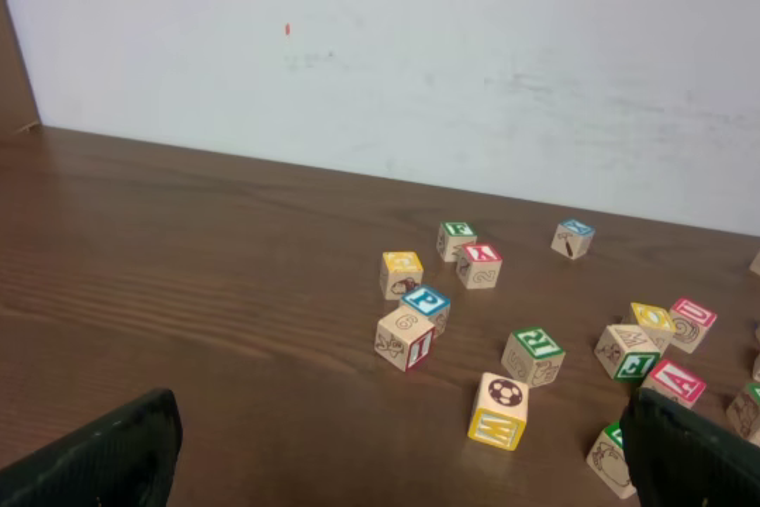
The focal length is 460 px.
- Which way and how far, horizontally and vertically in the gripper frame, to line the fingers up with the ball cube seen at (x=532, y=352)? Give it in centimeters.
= right 9.3, down 12.8
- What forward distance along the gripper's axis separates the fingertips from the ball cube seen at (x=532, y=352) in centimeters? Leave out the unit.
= 18.3
